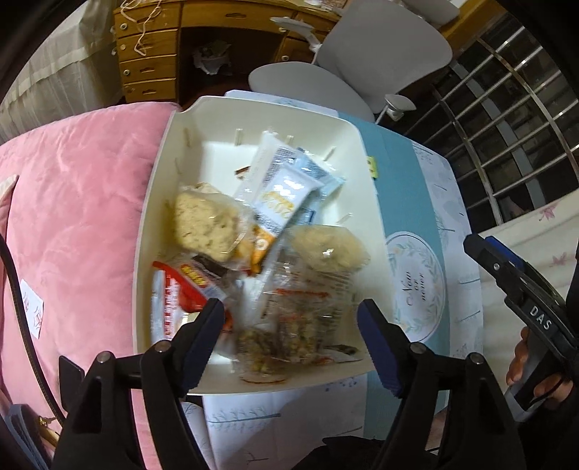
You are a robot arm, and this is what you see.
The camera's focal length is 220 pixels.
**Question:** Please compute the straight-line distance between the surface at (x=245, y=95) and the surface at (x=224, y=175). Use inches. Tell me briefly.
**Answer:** Best guess: 7.9 in.

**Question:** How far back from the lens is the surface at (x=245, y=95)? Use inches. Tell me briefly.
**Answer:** Around 13.9 in.

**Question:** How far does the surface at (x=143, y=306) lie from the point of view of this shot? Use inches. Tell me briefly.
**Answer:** The depth is 6.1 in.

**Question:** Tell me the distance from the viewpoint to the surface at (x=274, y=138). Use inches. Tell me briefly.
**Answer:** Roughly 10.9 in from the viewpoint.

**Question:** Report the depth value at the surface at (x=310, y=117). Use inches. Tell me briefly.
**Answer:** Looks like 10.6 in.

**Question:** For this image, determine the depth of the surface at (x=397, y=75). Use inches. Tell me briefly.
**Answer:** Looks like 23.4 in.

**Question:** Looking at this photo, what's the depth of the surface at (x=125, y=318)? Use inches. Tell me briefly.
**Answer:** That's 11.7 in.

